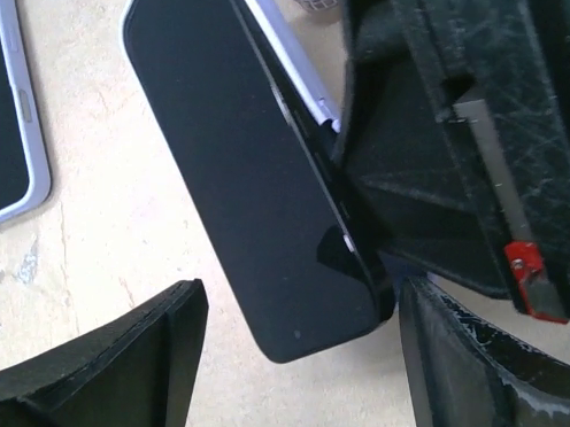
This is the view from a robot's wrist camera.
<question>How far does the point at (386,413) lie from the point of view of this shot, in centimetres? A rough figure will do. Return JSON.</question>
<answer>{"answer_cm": 20}</answer>
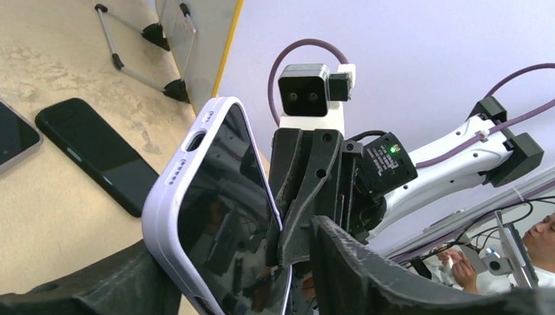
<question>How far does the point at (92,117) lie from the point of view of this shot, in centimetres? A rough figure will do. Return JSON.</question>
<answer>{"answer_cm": 38}</answer>
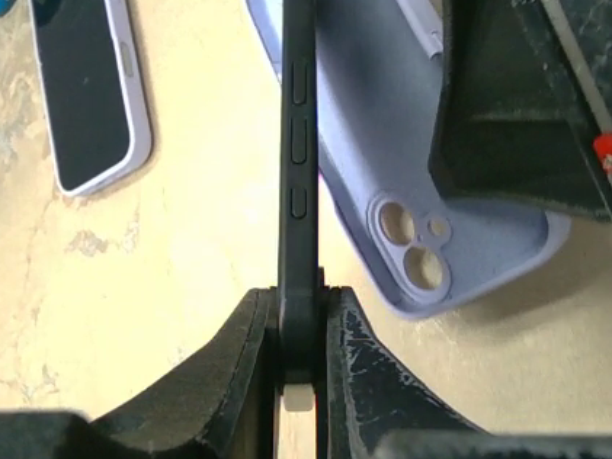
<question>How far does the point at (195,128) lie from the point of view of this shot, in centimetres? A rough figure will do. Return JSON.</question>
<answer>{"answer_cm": 30}</answer>
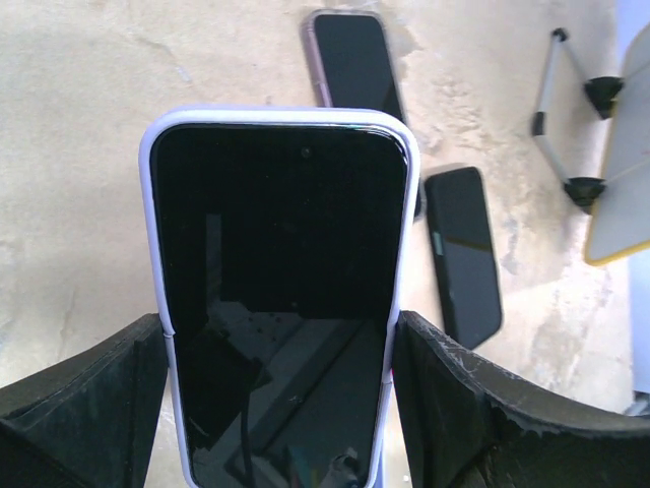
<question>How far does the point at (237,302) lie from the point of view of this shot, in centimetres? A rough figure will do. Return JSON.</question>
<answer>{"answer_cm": 13}</answer>
